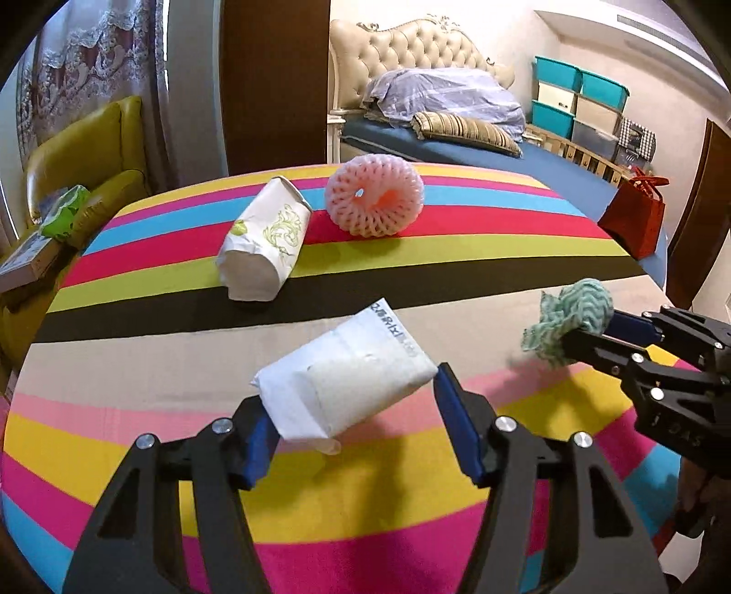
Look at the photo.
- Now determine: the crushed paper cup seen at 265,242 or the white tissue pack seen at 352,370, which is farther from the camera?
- the crushed paper cup
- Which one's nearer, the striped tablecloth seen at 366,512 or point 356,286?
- the striped tablecloth seen at 366,512
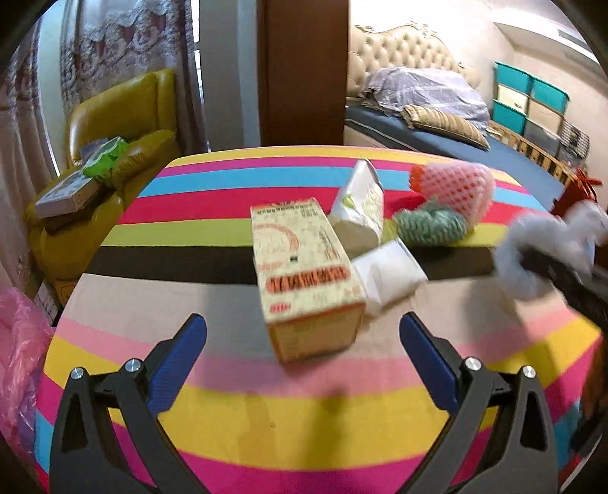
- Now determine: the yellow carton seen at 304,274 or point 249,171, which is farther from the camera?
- point 249,171
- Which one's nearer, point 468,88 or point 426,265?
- point 426,265
